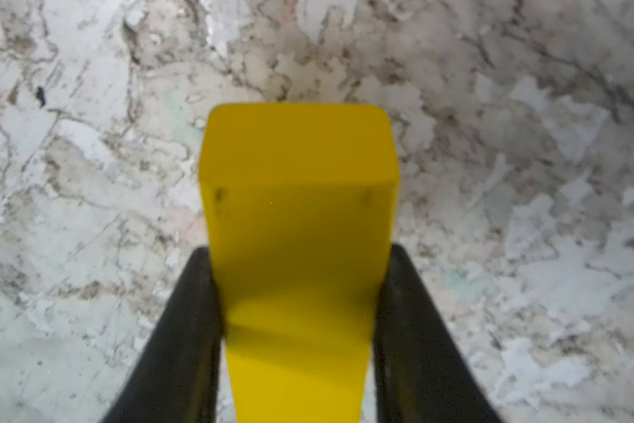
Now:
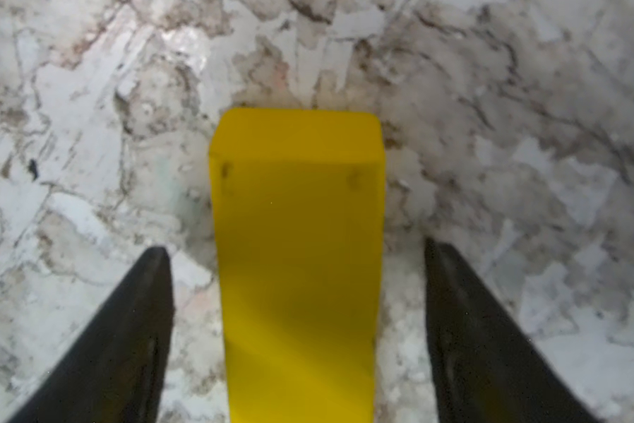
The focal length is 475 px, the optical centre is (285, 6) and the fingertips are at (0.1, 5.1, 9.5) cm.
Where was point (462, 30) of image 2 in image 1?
out of view
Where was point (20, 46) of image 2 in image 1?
out of view
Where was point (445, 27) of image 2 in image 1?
out of view
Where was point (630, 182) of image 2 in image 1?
[619, 121]
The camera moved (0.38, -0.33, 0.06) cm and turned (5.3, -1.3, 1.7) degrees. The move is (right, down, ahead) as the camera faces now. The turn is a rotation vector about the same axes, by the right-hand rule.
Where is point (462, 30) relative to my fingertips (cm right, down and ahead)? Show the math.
Match in image 1: out of view, so can't triangulate
Estimated depth ≈ 8.4 cm
Right of the camera = (x − centre x) × depth / focal length = (462 − 285) × 8.4 / 475 = 3.1 cm
Down from the camera = (y − centre y) × depth / focal length = (30 − 6) × 8.4 / 475 = 0.4 cm
From the fingertips = (right, down, depth) − fingertips = (3.1, 0.4, 8.4) − (0.1, 5.1, 9.5) = (3.0, -4.7, -1.1) cm
Is that point where the fingertips would close? no
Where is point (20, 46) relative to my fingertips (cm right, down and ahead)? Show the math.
Match in image 1: out of view, so can't triangulate
Estimated depth ≈ 9.5 cm
Right of the camera = (x − centre x) × depth / focal length = (20 − 285) × 9.5 / 475 = -5.3 cm
Down from the camera = (y − centre y) × depth / focal length = (46 − 6) × 9.5 / 475 = 0.8 cm
From the fingertips = (right, down, depth) − fingertips = (-5.3, 0.8, 9.5) − (0.1, 5.1, 9.5) = (-5.4, -4.3, 0.0) cm
Is that point where the fingertips would close? no
